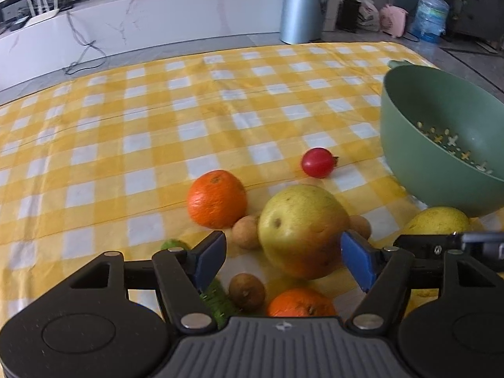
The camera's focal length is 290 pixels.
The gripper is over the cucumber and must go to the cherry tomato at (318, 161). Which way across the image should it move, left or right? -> right
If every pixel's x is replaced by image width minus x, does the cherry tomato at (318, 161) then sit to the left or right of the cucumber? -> left
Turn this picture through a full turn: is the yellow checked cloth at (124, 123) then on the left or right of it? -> left
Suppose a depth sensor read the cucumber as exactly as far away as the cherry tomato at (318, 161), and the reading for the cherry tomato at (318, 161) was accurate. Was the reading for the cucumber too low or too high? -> too high
